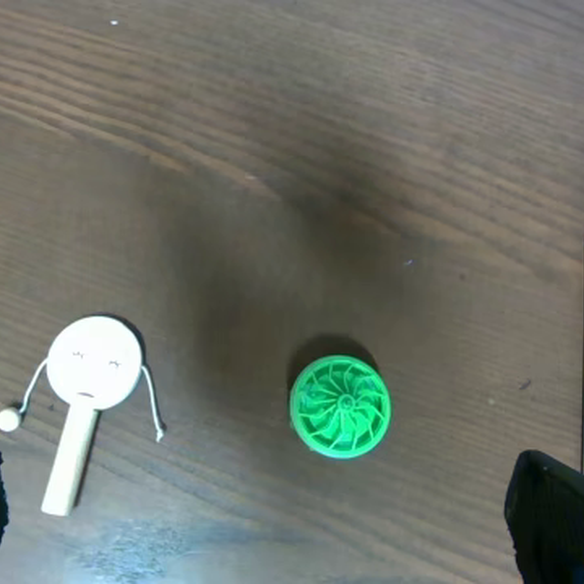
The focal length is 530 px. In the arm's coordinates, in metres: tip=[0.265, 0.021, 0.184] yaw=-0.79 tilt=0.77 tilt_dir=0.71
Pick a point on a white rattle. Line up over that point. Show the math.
White rattle: at (94, 365)
Going straight down, the gripper lands at: (221, 467)
Gap right in the image ~ -0.069 m
Gap up in the image ~ 0.051 m
Image right, in the arm's axes = (cos(yaw), sin(yaw)) = (cos(-0.79), sin(-0.79)) = (0.704, -0.710)
Image up, in the arm's axes = (-sin(yaw), cos(yaw)) = (0.710, 0.704)
Move = gap right * image right + gap up * image up = -0.069 * (0.704, -0.710) + 0.051 * (0.710, 0.704) = (-0.012, 0.085) m
Goal = tip + move = (0.265, 0.021) + (-0.012, 0.085) = (0.253, 0.106) m
Length of the move = sqrt((-0.012)**2 + 0.085**2) = 0.086 m
Lined up already (within 0.02 m)? 0.086 >= 0.02, so no
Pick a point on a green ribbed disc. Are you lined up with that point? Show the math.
Green ribbed disc: at (339, 406)
Going straight down, the gripper lands at: (221, 467)
Gap right in the image ~ 0.058 m
Gap up in the image ~ 0.030 m
Image right, in the arm's axes = (cos(yaw), sin(yaw)) = (cos(-0.79), sin(-0.79)) = (0.704, -0.710)
Image up, in the arm's axes = (-sin(yaw), cos(yaw)) = (0.710, 0.704)
Move = gap right * image right + gap up * image up = 0.058 * (0.704, -0.710) + 0.030 * (0.710, 0.704) = (0.062, -0.020) m
Goal = tip + move = (0.265, 0.021) + (0.062, -0.020) = (0.327, 0.001) m
Length of the move = sqrt(0.062**2 + (-0.020)**2) = 0.065 m
Lined up (within 0.02 m)? 0.065 >= 0.02, so no
